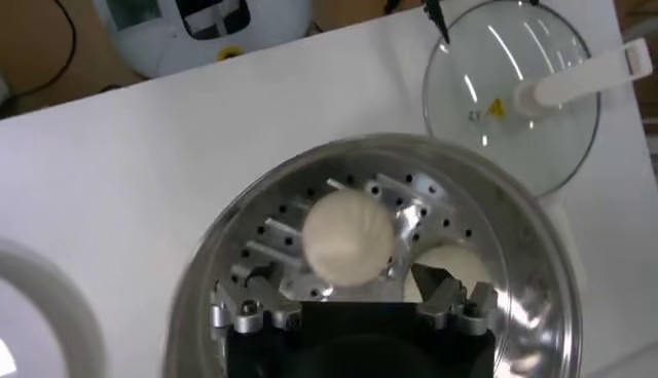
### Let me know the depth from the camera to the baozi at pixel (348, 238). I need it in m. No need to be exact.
Depth: 0.25m.

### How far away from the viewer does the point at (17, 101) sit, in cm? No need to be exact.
100cm.

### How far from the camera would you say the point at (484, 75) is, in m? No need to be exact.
0.48m or so.

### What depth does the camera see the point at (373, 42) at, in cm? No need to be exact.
45cm from the camera.

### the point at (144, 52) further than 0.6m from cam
yes

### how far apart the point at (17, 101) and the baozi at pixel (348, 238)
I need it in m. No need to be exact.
Roughly 1.25m in a straight line.

